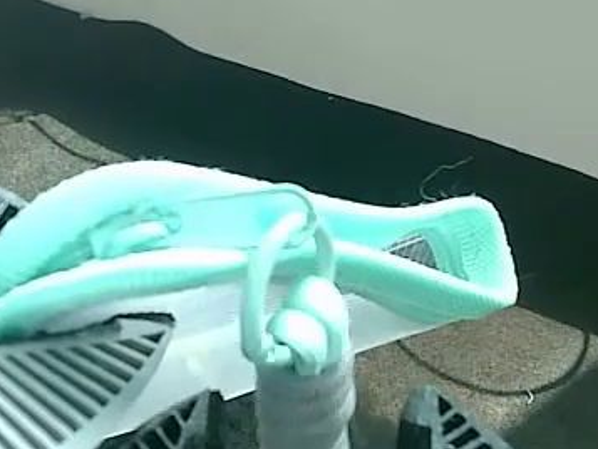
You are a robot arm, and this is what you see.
Pixel <300, 59> sits deeper in the scene than pixel <518, 9>, by 3 inches.
Of pixel <530, 407> and pixel <324, 30>, the one nearer the lens is pixel <530, 407>.
In the real scene, pixel <324, 30> and pixel <540, 302> are separated by 7 inches, point to point.
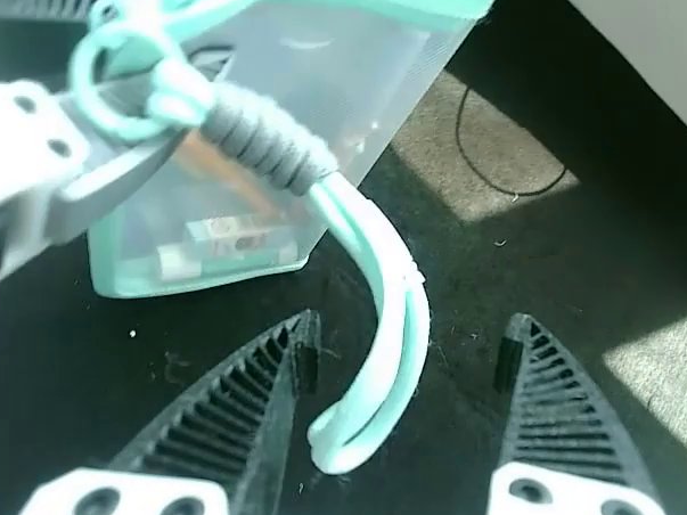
Pixel <351, 334> sits deeper in the scene than pixel <244, 405>, by 10 inches.
Of pixel <90, 341> and pixel <433, 141>, the one nearer the lens is pixel <90, 341>.
In the real scene, pixel <433, 141> and pixel <570, 244> are separated by 5 inches, point to point.
